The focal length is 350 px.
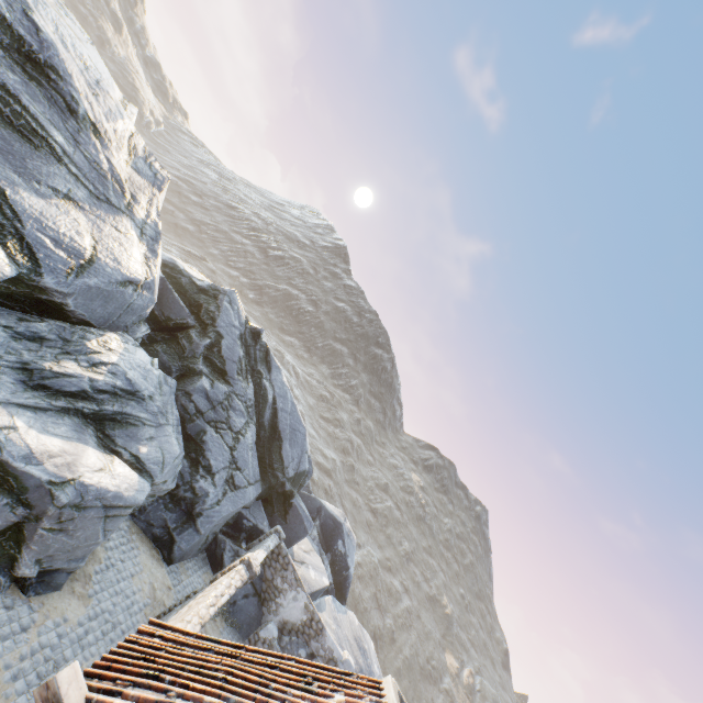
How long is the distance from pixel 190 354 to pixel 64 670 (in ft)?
44.7

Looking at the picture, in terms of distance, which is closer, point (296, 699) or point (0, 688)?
point (296, 699)

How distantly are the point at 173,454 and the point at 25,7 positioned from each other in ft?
43.7

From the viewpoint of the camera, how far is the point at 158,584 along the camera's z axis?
39.2 ft

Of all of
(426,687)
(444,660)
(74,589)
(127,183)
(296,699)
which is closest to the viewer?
(296,699)

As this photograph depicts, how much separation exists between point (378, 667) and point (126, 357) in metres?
25.1

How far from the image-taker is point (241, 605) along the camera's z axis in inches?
608

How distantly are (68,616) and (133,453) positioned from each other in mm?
3807

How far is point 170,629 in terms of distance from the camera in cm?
607

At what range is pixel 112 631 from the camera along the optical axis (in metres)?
9.20

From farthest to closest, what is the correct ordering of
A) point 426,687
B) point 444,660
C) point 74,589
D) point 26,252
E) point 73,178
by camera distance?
point 444,660, point 426,687, point 73,178, point 74,589, point 26,252

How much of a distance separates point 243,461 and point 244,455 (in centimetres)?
33

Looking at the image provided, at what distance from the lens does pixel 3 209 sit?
8016mm

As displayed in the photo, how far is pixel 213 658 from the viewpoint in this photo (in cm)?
548

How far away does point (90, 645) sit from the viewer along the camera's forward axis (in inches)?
331

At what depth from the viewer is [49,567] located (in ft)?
26.0

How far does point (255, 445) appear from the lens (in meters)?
17.6

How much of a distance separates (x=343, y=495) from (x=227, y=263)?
2208 inches

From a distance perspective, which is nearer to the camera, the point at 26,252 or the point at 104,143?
the point at 26,252

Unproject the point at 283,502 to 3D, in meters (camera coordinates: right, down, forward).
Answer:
(-3.77, 8.43, 19.62)

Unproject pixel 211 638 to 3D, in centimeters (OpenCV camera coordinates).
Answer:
(-241, 494, 605)

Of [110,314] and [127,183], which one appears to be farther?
[127,183]

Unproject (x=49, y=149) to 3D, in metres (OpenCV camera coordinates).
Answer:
(-8.51, -5.69, 9.92)
